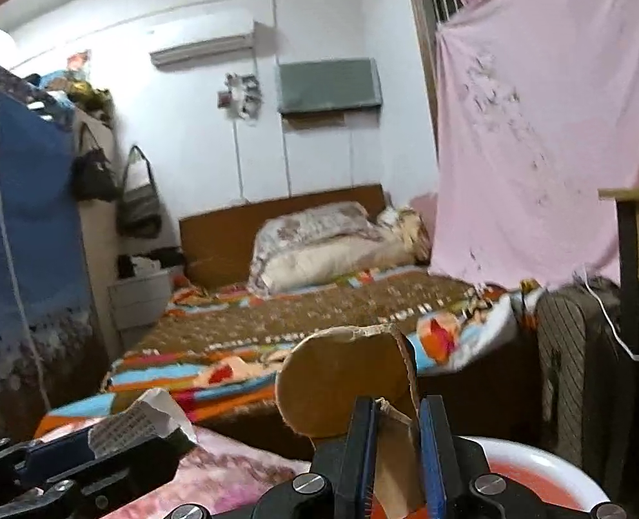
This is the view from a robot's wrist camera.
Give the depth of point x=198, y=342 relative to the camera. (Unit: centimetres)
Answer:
130.9
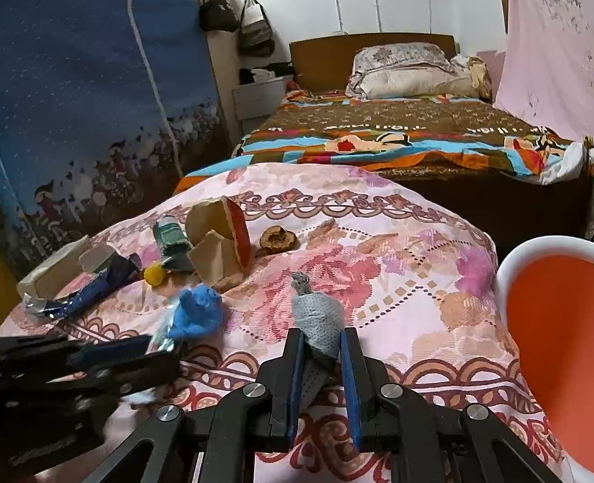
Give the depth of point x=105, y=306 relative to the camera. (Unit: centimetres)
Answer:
19.4
